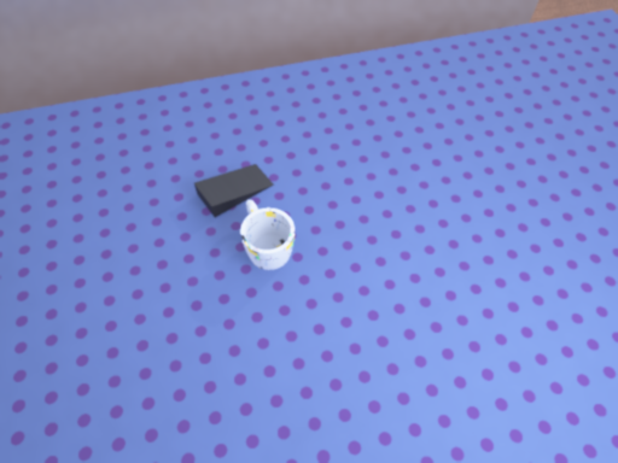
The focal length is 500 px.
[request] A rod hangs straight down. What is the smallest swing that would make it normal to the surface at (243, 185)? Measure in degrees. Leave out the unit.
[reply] 16
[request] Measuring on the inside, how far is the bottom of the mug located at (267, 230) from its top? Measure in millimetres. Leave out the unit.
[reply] 54
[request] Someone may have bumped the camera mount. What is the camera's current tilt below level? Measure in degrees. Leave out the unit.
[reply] 57
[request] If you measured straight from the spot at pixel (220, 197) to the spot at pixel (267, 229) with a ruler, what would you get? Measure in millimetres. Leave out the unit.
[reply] 92
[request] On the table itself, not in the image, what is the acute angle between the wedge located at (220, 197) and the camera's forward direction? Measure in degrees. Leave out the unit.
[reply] 53
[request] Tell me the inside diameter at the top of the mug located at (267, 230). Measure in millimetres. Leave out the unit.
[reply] 65
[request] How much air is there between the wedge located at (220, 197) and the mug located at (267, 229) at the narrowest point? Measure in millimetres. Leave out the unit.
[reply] 31
